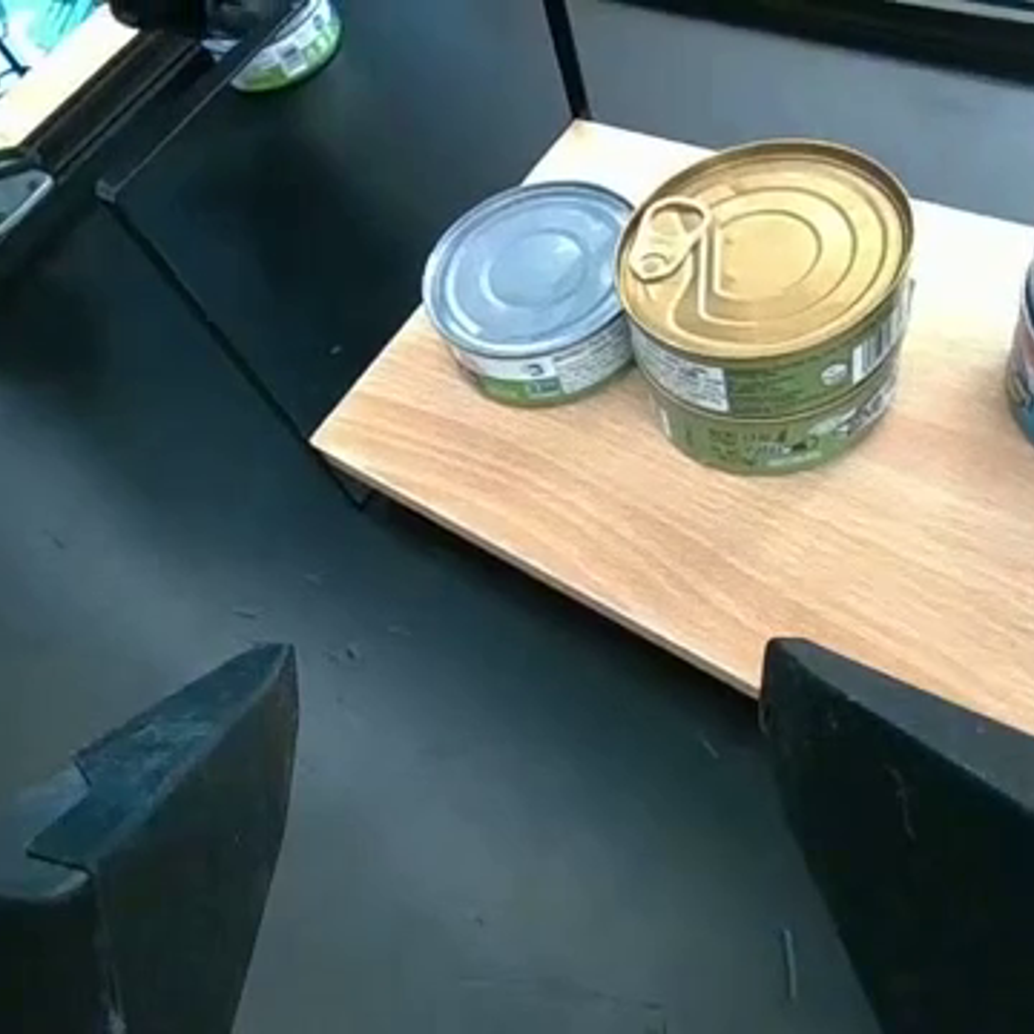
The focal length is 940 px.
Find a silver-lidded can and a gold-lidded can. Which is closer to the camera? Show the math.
Silver-lidded can: at (529, 282), depth ≈ 34.1 cm
Gold-lidded can: at (771, 288), depth ≈ 26.6 cm
Compare the depths: 26.6 < 34.1
Closer to the camera: gold-lidded can
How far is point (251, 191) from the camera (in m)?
0.55
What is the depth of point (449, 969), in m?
0.31
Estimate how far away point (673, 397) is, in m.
0.29
